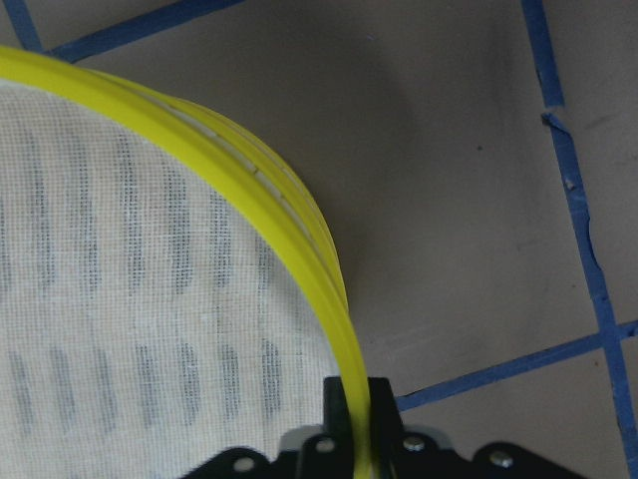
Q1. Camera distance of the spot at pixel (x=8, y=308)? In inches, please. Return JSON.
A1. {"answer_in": 6.7}

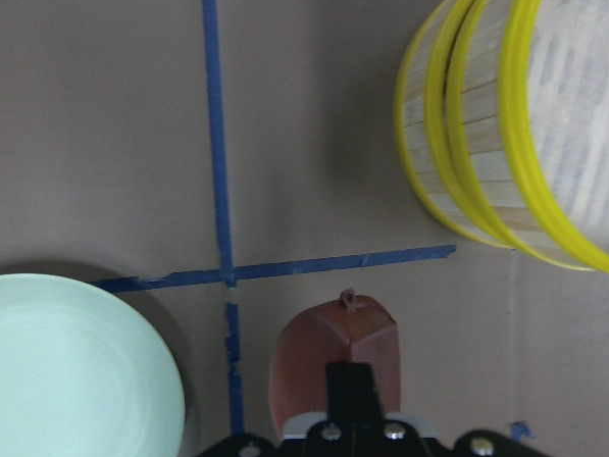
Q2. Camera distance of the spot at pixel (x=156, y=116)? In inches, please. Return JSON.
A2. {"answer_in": 13.2}

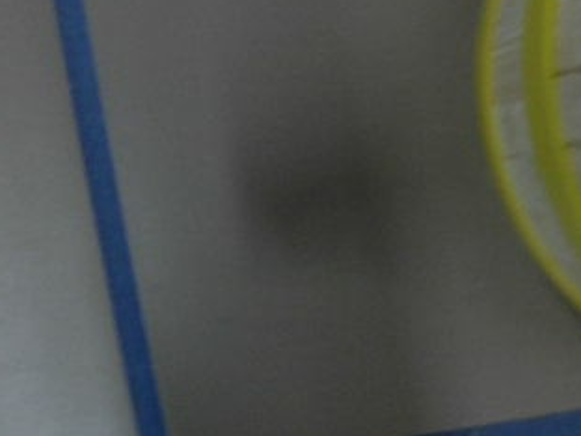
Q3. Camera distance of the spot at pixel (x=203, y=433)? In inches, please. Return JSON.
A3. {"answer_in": 12.1}

